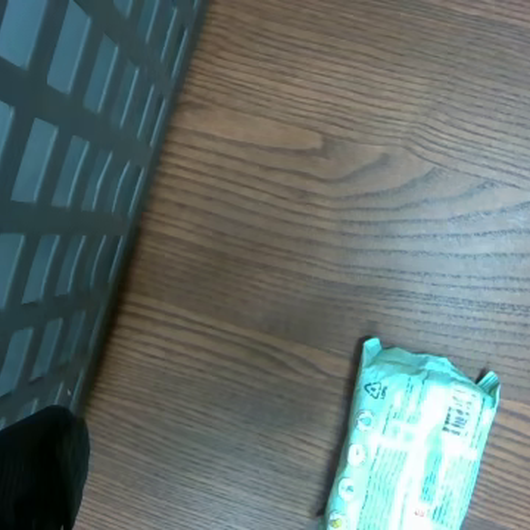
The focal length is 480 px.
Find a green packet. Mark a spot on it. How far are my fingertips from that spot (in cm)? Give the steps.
Where the fingertips would meet: pixel (303, 435), depth ≈ 9.5 cm
Green packet: pixel (421, 412), depth ≈ 25.8 cm
Forward = object depth - fingertip depth = 25.8 - 9.5 = 16.3 cm
Right of the fingertips ≈ 6.3 cm
Down from the fingertips ≈ 4.6 cm
Distance = sqrt(forward^2 + right^2 + down^2) = sqrt(16.3^2 + 6.3^2 + 4.6^2) = 18.1 cm
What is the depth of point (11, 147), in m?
0.14
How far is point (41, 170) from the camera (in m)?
0.16
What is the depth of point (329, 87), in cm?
28.1
